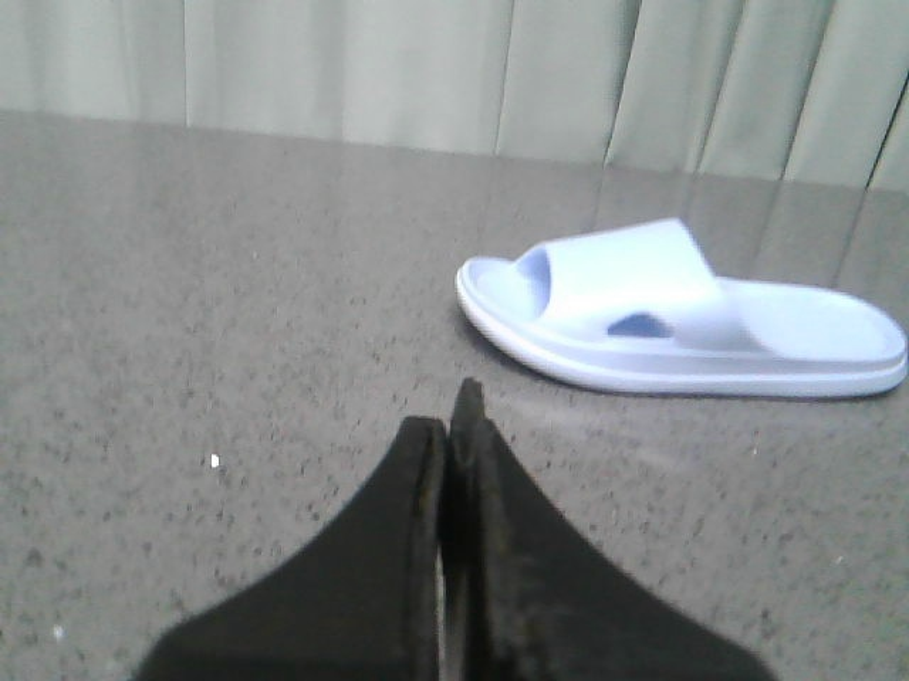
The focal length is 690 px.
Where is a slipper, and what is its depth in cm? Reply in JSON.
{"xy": [622, 311], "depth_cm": 33.5}
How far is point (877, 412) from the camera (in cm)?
34.0
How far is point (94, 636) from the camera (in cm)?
19.7
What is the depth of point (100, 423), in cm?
28.1
